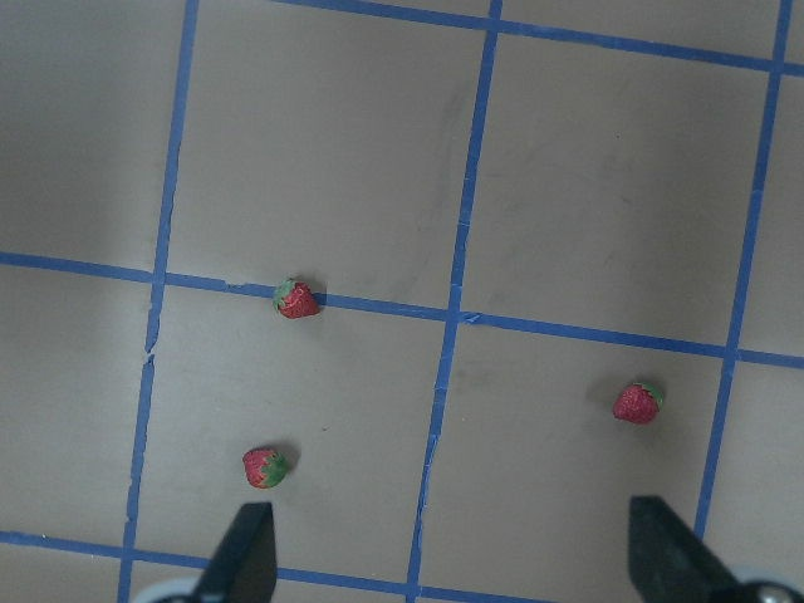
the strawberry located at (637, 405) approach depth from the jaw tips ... 303 mm
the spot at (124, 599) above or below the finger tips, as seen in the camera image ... below
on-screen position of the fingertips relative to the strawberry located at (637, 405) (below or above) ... below
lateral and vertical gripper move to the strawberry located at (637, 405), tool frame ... right 171 mm and down 55 mm
